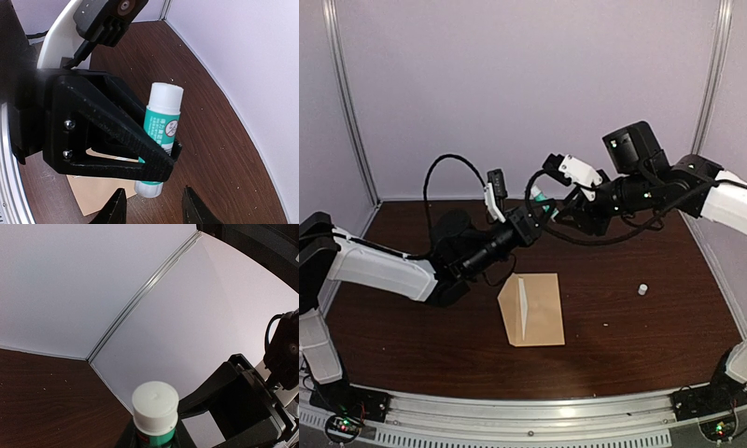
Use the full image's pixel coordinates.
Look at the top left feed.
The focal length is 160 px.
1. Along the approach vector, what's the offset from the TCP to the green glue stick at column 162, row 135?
11 millimeters ahead.
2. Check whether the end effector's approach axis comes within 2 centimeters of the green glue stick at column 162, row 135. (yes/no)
No.
